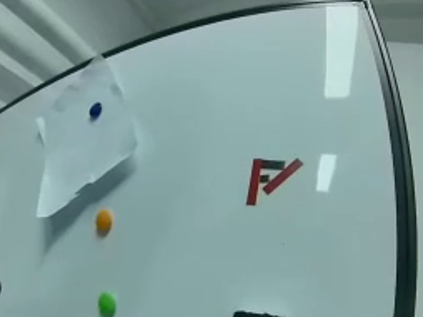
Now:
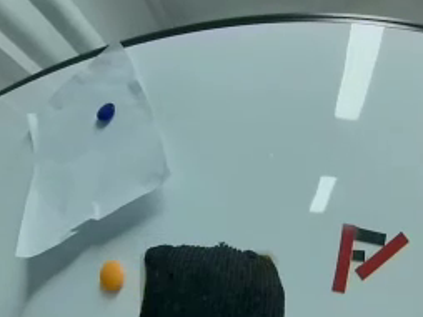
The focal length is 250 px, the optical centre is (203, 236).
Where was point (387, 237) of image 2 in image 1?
[286, 163]
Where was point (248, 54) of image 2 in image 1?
[195, 51]
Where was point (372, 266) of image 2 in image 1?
[274, 184]
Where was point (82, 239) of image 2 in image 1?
[84, 198]
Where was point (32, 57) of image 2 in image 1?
[32, 71]
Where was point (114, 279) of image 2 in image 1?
[105, 222]
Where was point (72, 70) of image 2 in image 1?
[67, 81]
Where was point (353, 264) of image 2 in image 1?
[261, 184]
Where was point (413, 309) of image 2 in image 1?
[310, 211]
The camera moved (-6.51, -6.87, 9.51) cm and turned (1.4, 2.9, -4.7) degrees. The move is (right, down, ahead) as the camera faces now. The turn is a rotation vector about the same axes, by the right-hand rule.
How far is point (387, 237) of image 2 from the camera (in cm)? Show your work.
In image 1: (286, 163)
Lens distortion: too large to triangulate
Estimated depth ≈ 18.1 cm
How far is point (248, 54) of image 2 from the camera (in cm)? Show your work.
In image 1: (195, 51)
Lens distortion: too large to triangulate
Estimated depth ≈ 27.6 cm
